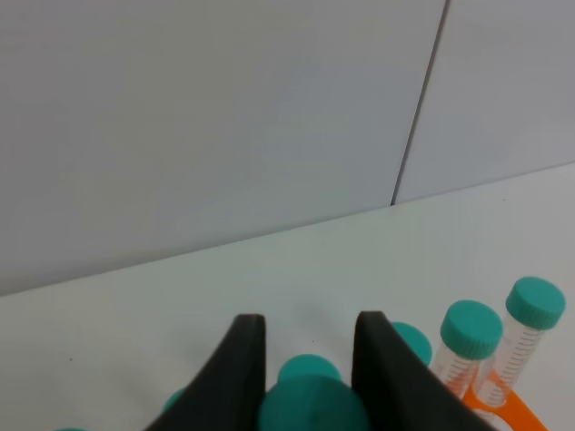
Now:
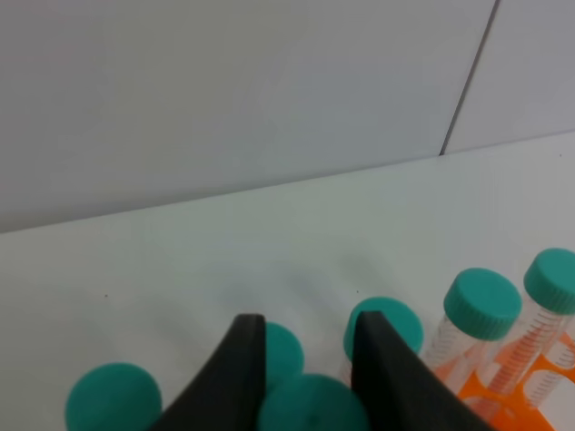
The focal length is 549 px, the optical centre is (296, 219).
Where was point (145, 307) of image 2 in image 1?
[109, 367]
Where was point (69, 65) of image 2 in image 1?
[32, 144]
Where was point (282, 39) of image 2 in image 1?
[233, 110]
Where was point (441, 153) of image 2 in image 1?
[393, 203]
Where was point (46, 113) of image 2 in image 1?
[11, 188]
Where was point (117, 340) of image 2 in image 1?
[81, 402]
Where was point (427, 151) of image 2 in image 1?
[379, 201]
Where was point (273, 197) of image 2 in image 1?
[234, 252]
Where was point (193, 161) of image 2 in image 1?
[155, 223]
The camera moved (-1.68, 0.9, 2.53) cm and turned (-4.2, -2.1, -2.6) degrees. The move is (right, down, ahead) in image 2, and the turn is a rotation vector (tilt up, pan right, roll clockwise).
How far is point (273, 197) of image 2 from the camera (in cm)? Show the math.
Match in image 1: (234, 252)
Lens distortion: small
Corrected for the turn = (234, 252) rotated by (4.2, 2.1, 2.6) degrees = (254, 209)
Parallax in x = 254 − 273 = -19 px
Pixels from centre = 254 − 296 = -42 px
Depth = (focal length × move right − pixels from centre × move ahead) ÷ parallax = (549 × (-1.68) − (-42) × 2.53) ÷ (-19) = (-922.32 − (-106.26)) ÷ (-19) = -816.06 ÷ (-19) = 43.0 cm
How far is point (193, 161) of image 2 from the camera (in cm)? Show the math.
Match in image 1: (155, 223)
Lens distortion: small
Corrected for the turn = (155, 223) rotated by (4.2, 2.1, 2.6) degrees = (177, 177)
Parallax in x = 177 − 193 = -16 px
Pixels from centre = 177 − 296 = -119 px
Depth = (focal length × move right − pixels from centre × move ahead) ÷ parallax = (549 × (-1.68) − (-119) × 2.53) ÷ (-16) = (-922.32 − (-301.07)) ÷ (-16) = -621.25 ÷ (-16) = 38.8 cm
